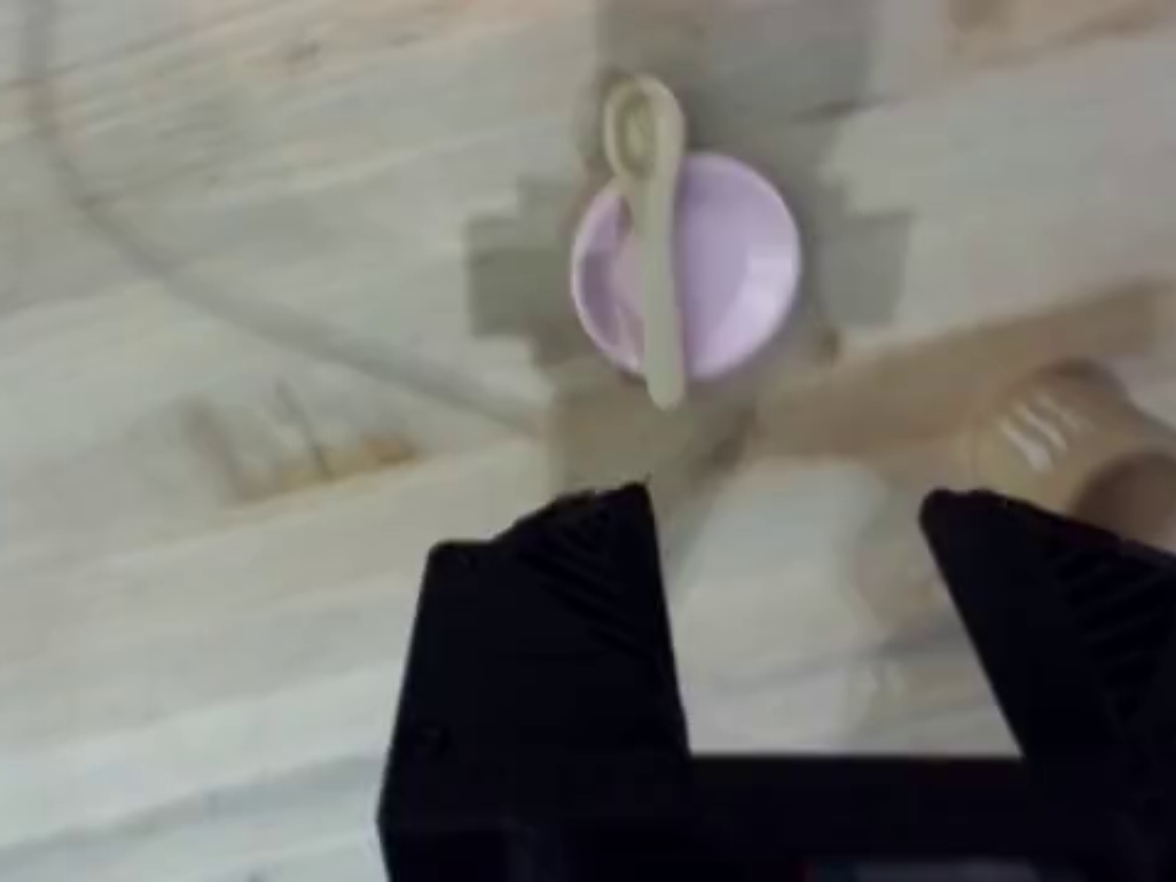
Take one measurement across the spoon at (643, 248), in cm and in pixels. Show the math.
Physical size ≈ 10.1 cm
Edge pixels: (643, 77), (643, 378)
Apparent size = 378 − 77 = 301 px
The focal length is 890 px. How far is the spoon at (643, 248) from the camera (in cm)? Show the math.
Distance = focal length × physical size ÷ apparent size = 890 × 10.1 ÷ 301 = 29.9 cm
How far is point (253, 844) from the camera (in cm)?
42.4
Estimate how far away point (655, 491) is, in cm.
35.9
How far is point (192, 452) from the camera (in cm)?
33.0
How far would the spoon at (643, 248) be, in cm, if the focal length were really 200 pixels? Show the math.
Distance = focal length × physical size ÷ apparent size = 200 × 10.1 ÷ 301 = 6.7 cm
